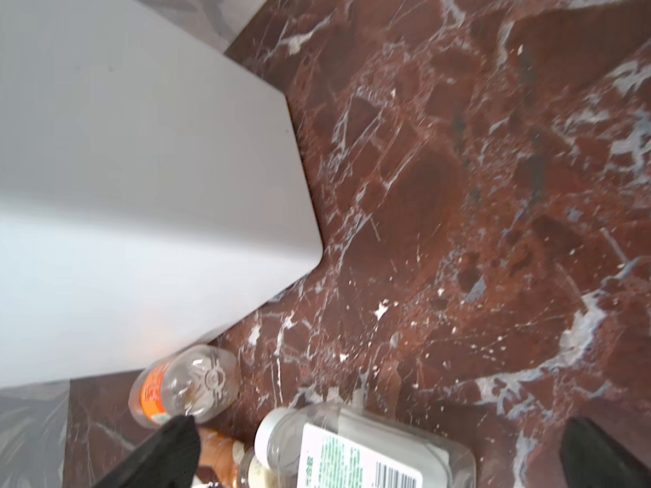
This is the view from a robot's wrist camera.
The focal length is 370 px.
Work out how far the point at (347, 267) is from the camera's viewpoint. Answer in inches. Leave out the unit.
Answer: 12.1
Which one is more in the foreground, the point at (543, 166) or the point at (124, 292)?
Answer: point at (543, 166)
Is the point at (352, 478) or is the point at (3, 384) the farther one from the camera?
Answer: point at (3, 384)
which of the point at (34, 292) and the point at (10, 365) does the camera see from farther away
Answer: point at (10, 365)
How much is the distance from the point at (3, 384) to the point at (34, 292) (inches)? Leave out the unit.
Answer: 7.4
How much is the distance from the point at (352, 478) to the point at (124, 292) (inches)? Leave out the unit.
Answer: 7.3
